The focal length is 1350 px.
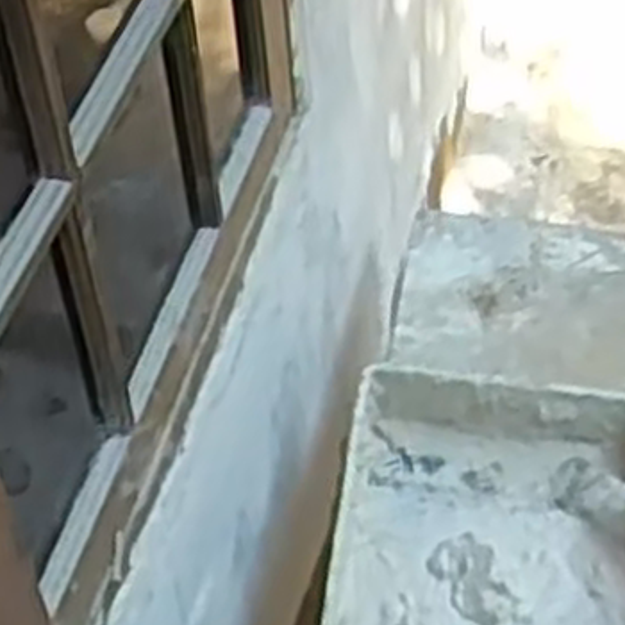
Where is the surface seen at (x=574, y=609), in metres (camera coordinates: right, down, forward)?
(0.225, 0.255, 1.172)

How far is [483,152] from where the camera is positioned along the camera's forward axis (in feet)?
8.01

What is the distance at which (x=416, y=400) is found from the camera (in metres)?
1.30

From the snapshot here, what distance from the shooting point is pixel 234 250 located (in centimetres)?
110.4

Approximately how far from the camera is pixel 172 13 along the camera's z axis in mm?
895

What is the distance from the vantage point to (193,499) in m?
1.05

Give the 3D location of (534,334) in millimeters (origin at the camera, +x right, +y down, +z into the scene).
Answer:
(237, 23, 1439)

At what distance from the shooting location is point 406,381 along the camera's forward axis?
129.5 centimetres

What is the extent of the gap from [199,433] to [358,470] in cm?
23.9

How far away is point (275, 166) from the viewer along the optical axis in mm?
1208

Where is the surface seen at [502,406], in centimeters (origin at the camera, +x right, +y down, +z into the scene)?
(18.0, 8.8, 128.5)

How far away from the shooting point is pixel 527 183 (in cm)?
239.6

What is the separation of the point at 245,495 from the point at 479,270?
44.7 cm

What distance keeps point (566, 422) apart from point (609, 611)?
0.20 meters

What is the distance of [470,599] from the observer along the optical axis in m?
1.17
